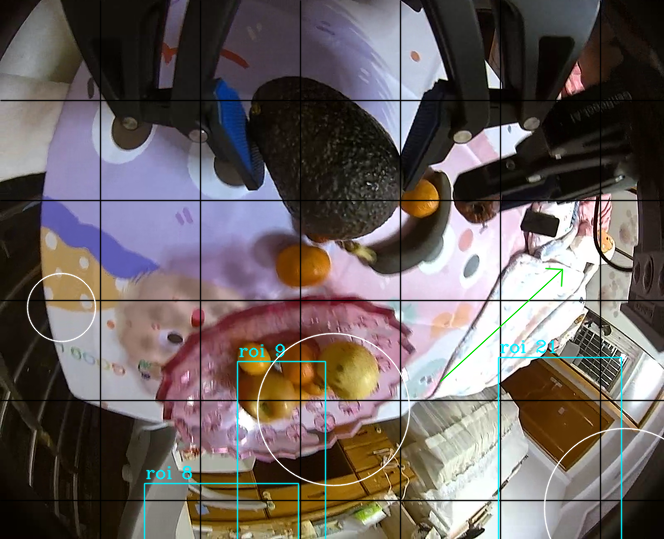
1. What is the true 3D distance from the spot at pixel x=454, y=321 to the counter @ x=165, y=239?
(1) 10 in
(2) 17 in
(2)
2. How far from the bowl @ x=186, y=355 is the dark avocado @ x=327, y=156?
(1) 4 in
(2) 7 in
(2)
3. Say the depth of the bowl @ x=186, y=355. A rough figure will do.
6 in.
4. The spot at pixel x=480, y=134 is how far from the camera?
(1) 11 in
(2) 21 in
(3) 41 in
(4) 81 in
(1)
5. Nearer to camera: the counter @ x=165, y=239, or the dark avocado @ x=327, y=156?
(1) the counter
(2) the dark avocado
(2)
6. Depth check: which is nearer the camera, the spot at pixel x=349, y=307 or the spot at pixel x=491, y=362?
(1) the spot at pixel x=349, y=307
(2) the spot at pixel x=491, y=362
(1)
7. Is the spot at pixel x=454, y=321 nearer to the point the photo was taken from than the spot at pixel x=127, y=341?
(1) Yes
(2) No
(2)
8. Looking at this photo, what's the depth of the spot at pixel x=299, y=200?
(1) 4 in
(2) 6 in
(1)
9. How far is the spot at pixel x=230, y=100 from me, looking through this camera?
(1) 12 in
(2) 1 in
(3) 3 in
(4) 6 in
(3)
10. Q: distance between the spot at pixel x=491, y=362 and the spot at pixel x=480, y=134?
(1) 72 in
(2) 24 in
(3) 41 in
(3)
